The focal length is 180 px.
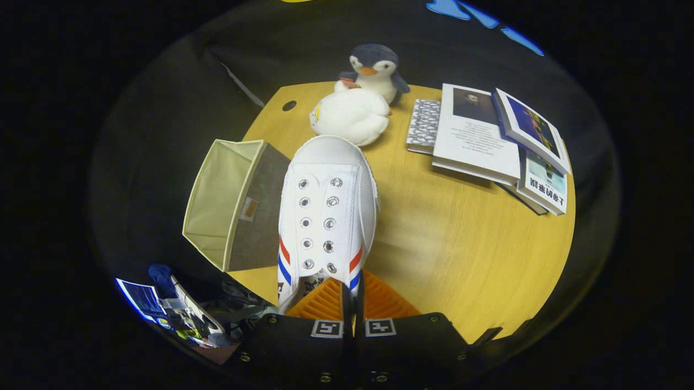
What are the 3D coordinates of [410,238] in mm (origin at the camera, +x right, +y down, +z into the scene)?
(125, 98, 330)

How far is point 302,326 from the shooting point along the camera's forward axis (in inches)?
2.32

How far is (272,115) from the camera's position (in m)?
0.577

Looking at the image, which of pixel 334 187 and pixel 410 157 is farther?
pixel 410 157

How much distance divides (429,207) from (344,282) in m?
0.282

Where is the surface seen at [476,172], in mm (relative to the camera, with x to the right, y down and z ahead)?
(231, -50, 263)

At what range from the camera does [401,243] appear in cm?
33.3

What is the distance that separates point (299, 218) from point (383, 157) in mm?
317

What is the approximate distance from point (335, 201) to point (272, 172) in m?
0.235

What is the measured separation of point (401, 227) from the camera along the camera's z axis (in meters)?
0.342

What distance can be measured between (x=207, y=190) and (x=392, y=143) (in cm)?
47.1

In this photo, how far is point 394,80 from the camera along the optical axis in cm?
31.7

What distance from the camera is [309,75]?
567 millimetres

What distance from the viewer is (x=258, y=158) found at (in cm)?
26.9

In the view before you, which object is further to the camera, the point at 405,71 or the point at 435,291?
the point at 405,71

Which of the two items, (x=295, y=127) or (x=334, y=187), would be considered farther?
(x=295, y=127)

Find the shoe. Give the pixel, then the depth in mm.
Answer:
(326,217), 124 mm

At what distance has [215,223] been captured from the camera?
0.389 meters
